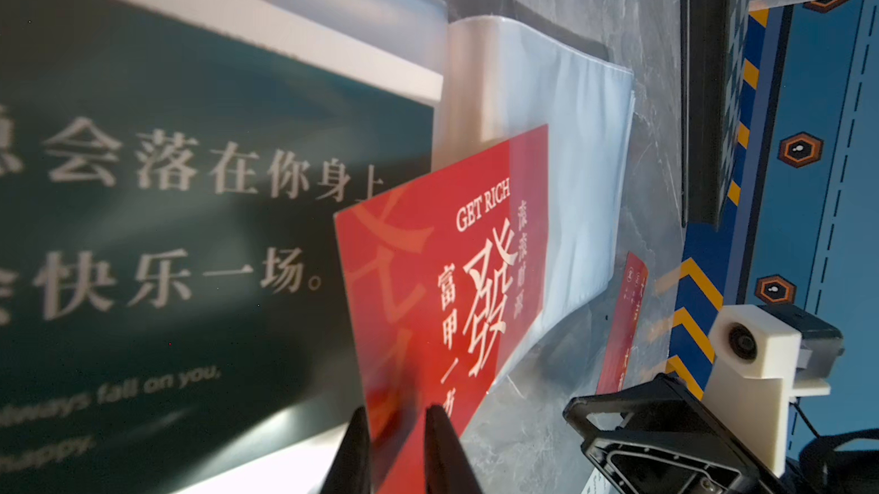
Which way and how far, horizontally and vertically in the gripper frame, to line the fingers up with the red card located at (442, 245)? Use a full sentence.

The in-plane displacement from the gripper axis to the red card located at (442, 245) amounts to 1.2 centimeters right and 2.8 centimeters up.

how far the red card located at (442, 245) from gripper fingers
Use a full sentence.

The distance from the fingertips to the red card located at (442, 245) is 4.7 centimeters.

